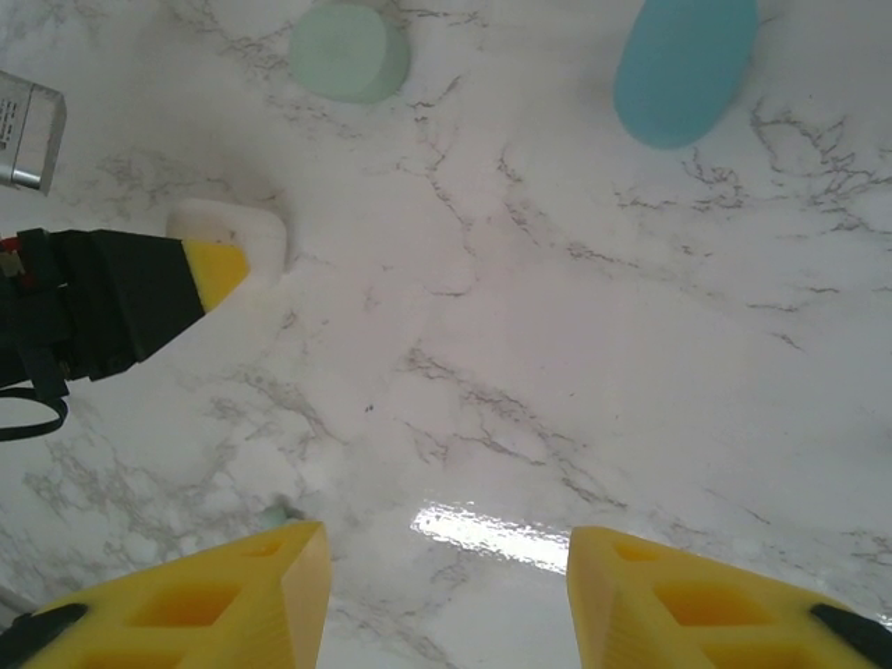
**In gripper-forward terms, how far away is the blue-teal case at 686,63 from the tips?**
5.9 inches

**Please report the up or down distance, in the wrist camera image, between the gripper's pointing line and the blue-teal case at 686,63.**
Up 3.0 inches

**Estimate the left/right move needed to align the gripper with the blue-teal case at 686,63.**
Right 3.3 inches

